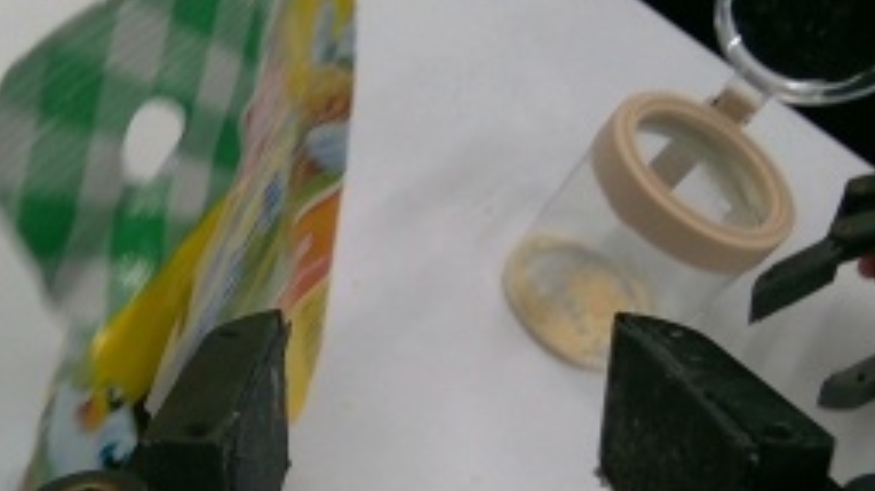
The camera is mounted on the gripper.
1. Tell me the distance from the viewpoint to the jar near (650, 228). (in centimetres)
Depth: 26.7 cm.
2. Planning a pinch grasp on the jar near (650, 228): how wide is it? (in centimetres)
Something like 7.3 cm.
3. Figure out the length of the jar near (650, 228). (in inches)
My estimate is 4.6 in.
